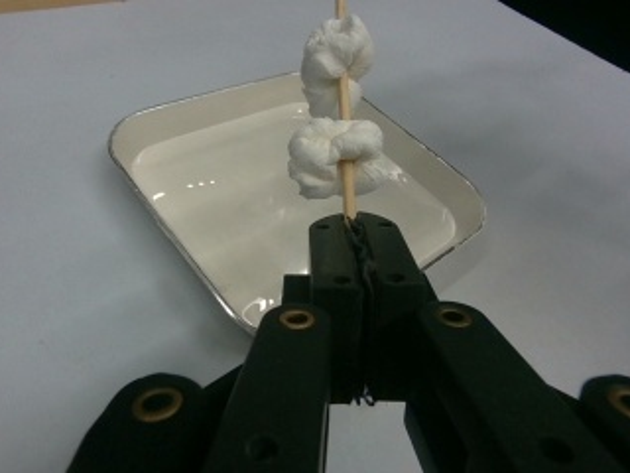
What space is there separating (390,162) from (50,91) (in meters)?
0.201

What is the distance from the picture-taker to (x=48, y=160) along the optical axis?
20.8 centimetres

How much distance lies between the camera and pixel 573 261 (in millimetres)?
236

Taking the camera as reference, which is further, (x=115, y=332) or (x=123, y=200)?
(x=123, y=200)

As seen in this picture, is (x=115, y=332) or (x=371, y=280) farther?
(x=115, y=332)

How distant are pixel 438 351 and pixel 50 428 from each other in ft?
0.439

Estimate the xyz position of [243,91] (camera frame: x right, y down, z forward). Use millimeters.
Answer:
(-42, -85, 250)

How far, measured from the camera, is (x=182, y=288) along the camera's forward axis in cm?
17.8

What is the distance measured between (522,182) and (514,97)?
109 mm

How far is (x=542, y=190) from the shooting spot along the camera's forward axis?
0.896ft

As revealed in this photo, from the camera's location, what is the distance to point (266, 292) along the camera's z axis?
0.602 ft

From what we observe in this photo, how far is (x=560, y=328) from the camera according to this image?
0.671ft

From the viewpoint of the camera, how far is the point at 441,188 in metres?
0.240

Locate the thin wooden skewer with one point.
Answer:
(349, 190)

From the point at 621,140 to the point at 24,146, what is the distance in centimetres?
40.6

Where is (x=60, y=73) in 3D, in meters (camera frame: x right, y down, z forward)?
(-0.153, -0.098, 0.253)

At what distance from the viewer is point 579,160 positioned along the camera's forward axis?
305mm

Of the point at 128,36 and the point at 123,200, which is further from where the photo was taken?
the point at 128,36
